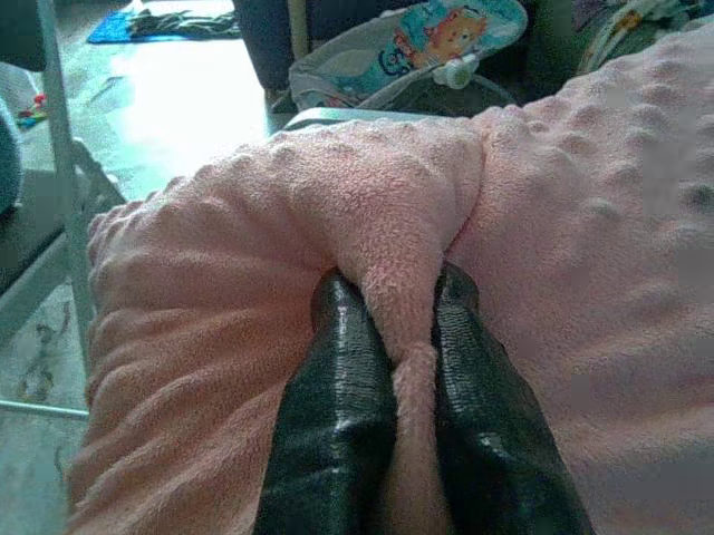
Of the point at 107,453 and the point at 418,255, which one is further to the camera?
the point at 107,453

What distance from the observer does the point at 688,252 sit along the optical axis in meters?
0.104

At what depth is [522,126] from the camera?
140 mm

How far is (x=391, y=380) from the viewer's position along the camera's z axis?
0.210ft

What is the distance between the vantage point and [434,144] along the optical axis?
118 millimetres

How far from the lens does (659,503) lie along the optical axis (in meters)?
0.080

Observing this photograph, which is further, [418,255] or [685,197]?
[685,197]

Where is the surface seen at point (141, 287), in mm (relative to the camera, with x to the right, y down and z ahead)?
(-60, 5, 124)

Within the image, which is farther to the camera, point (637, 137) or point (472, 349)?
point (637, 137)

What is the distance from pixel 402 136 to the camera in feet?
0.398

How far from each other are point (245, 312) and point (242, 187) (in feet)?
0.108

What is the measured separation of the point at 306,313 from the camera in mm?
109

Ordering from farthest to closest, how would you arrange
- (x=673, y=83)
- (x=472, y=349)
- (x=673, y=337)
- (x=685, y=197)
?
1. (x=673, y=83)
2. (x=685, y=197)
3. (x=673, y=337)
4. (x=472, y=349)

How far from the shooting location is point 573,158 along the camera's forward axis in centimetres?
12.8

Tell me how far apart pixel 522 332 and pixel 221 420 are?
7.0 centimetres

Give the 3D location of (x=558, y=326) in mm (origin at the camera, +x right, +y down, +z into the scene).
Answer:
(43, 12, 100)

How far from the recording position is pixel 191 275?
0.120 metres

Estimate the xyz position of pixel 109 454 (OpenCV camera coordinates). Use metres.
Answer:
(-0.057, 0.042, 0.104)

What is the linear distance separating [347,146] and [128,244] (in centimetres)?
7.2

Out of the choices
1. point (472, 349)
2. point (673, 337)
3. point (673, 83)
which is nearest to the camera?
point (472, 349)

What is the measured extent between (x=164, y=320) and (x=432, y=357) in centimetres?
8.2

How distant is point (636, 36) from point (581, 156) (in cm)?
108.5
